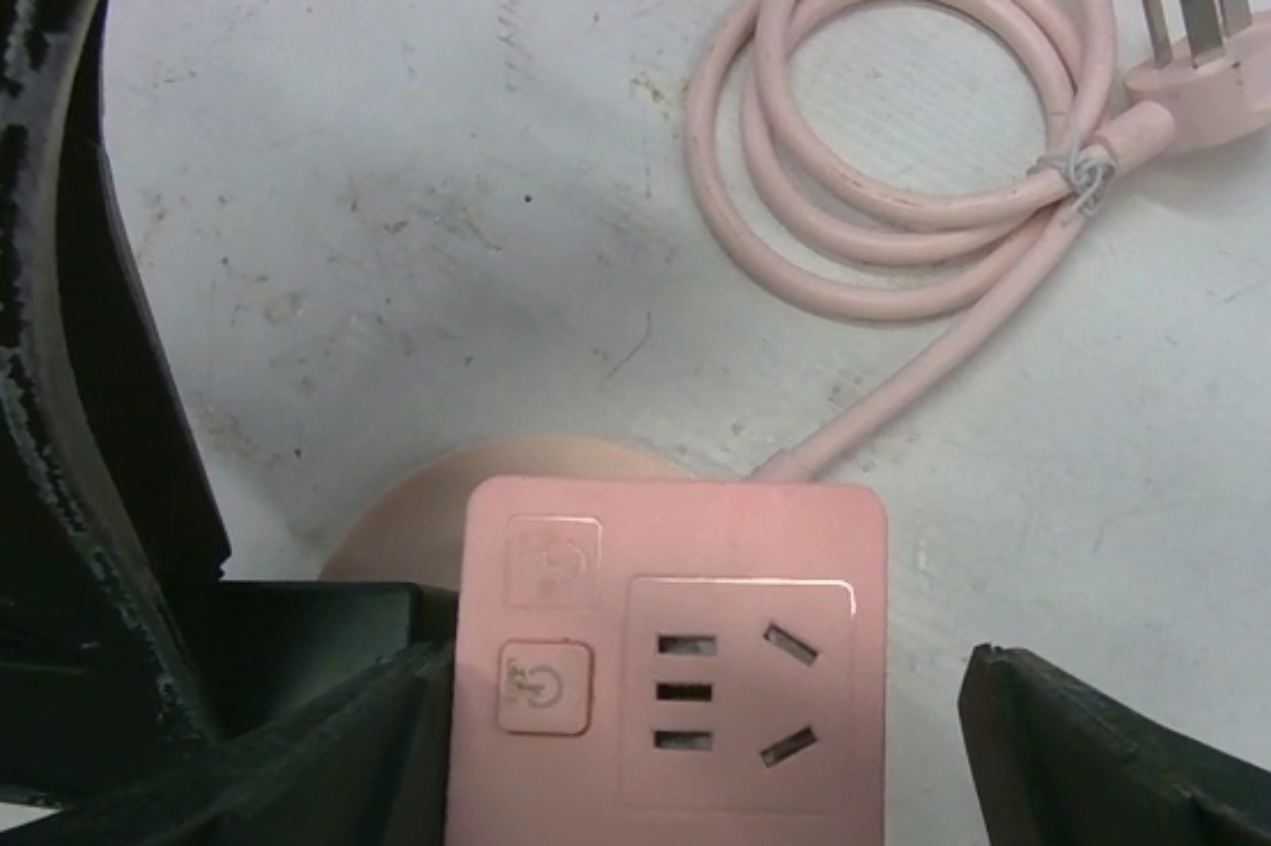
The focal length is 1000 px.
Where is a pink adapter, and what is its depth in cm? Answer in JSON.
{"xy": [666, 782], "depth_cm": 13.2}
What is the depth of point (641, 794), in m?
0.131
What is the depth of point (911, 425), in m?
0.228
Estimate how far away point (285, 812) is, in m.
0.089
